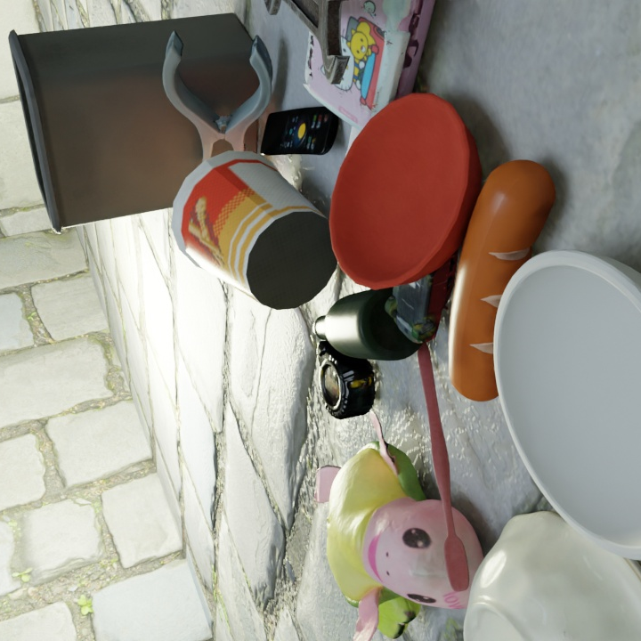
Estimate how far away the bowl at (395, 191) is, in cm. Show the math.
Edges: (407, 94), (407, 284)
Real size ≈ 11.7 cm
Apparent size = 284 − 94 = 190 px
Focal length ≈ 820 px
Depth = focal length × real size / apparent size = 820 × 11.7 / 190 = 50.5 cm
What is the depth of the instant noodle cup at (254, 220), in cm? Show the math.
Edges: (190, 173), (316, 295)
Real size ≈ 16.1 cm
Apparent size = √((316 − 190)² + (295 − 173)²) = 175 px
Depth = focal length × real size / apparent size = 820 × 16.1 / 175 = 75.4 cm
